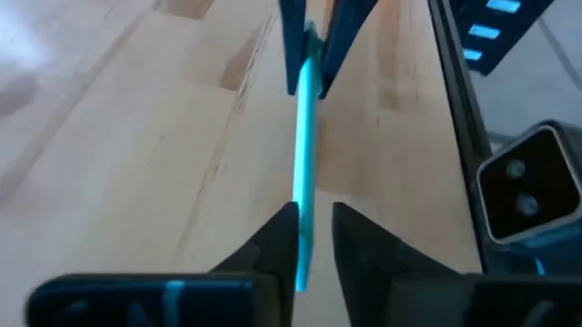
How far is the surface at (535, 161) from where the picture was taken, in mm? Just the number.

120

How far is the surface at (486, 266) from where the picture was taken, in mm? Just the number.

135

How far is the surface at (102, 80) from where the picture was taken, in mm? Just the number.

169

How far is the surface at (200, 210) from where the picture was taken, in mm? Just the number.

134

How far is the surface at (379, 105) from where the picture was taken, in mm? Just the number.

188

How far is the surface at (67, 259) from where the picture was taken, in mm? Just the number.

116

